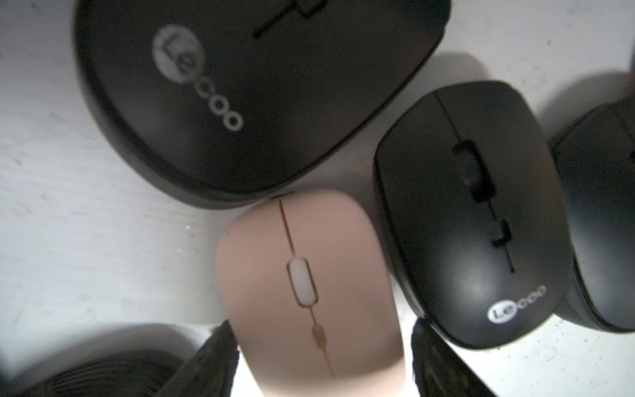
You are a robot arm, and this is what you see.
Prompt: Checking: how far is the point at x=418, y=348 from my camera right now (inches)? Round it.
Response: Looks like 3 in.

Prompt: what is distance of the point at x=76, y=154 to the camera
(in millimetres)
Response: Maybe 75 mm.

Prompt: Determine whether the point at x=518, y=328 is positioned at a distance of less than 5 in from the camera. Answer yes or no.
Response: yes

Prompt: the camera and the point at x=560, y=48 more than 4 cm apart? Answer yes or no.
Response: yes

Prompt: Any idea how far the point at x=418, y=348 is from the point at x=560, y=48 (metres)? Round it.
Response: My estimate is 0.11 m.

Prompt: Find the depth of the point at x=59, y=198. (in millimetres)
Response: I'd say 79 mm.

